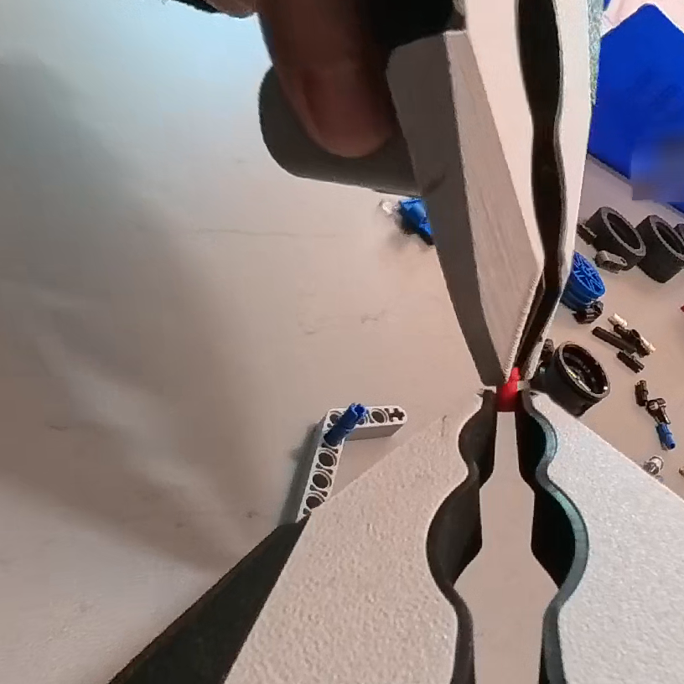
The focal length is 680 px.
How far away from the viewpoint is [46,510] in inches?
6.51

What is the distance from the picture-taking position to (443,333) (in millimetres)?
282

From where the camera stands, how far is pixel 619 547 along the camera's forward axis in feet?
0.265

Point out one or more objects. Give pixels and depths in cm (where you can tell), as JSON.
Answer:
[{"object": "blue peg", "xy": [349, 418], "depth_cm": 19.7}, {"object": "red pin", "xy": [510, 391]}]

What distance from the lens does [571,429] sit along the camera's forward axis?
109mm

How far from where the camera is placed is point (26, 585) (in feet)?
0.502

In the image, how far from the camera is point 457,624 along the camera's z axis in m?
0.073
